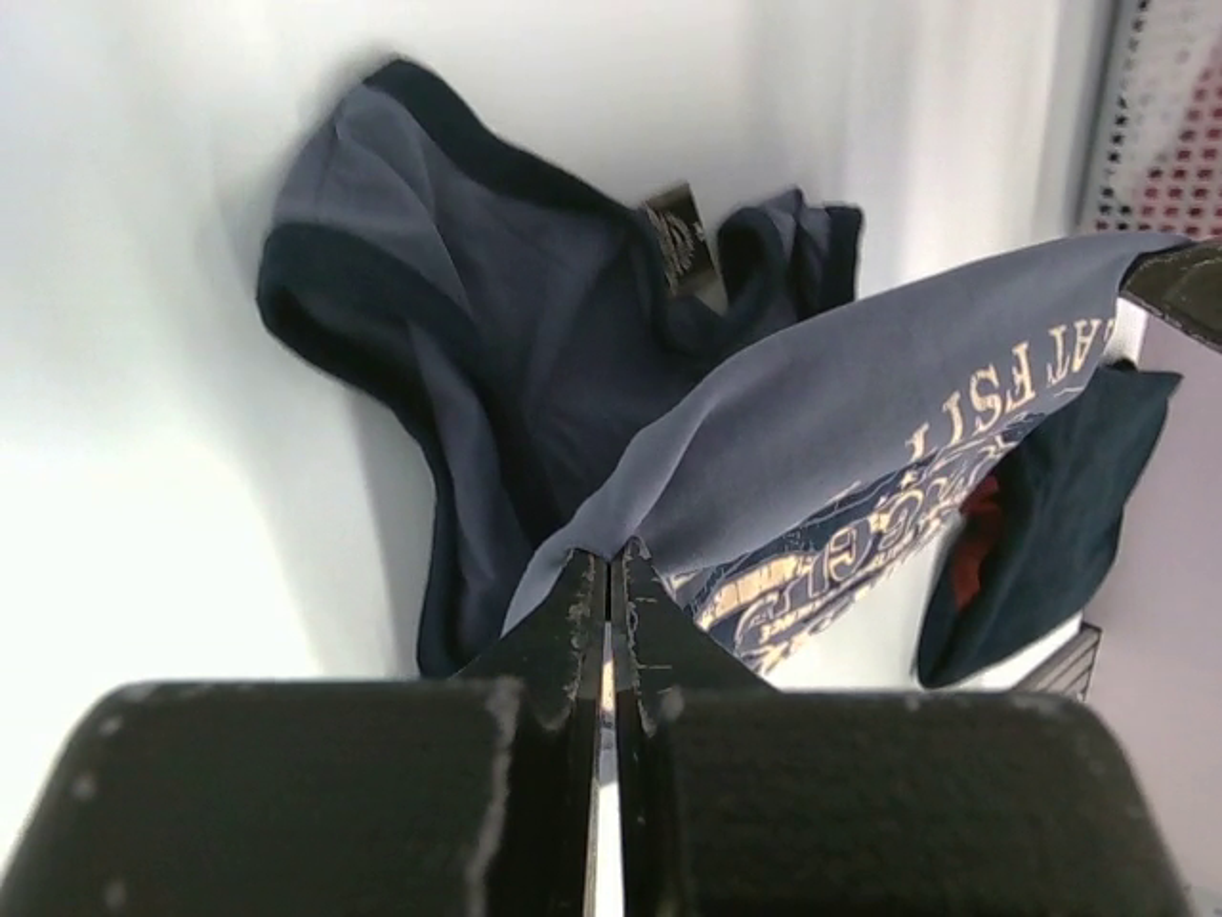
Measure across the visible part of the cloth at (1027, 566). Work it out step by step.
True size ≈ 25.5 cm
Edges: (972, 673), (1130, 369)
Apparent size = √((1130 - 972)² + (673 - 369)²) = 343 px
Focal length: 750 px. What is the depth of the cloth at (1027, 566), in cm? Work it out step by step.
Depth = focal length × true size / apparent size = 750 × 25.5 / 343 = 55.8 cm
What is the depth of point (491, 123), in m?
0.232
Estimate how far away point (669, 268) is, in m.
0.285
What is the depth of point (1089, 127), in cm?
47.5
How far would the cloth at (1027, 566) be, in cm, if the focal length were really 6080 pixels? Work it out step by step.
Depth = focal length × true size / apparent size = 6080 × 25.5 / 343 = 452.0 cm
